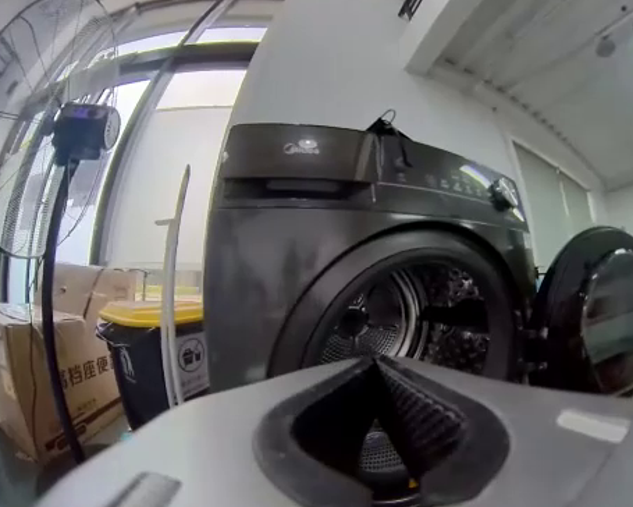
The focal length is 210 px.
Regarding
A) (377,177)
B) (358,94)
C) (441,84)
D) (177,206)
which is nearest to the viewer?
(377,177)

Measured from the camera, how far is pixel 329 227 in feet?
0.768

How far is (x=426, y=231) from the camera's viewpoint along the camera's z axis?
10.04 inches

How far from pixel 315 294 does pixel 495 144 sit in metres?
2.221

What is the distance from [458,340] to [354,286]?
0.491 meters

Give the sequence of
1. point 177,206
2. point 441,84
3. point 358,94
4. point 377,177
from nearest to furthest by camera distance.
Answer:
point 377,177
point 177,206
point 358,94
point 441,84

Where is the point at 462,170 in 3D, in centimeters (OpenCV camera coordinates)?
(23.3, -14.1, 27.6)

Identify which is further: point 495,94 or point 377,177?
point 495,94

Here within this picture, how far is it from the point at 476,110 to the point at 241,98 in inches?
78.22

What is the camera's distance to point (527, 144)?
1.566 m

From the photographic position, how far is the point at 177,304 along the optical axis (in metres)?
0.691

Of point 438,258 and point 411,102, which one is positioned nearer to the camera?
point 438,258

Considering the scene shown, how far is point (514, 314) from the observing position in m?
0.263

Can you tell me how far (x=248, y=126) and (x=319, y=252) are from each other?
196mm

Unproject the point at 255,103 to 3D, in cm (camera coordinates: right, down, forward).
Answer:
(-38.8, -85.2, 108.3)

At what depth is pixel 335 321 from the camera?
0.234 meters

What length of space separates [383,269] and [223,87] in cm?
203.0

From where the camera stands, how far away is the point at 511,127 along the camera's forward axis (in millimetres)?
1501

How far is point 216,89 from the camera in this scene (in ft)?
4.734

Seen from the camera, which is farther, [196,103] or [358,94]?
[196,103]

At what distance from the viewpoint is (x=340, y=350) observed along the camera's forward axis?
2.180 ft

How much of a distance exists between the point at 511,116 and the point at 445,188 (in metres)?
2.737

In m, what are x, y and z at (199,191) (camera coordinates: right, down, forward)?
(-0.737, -0.378, 1.258)
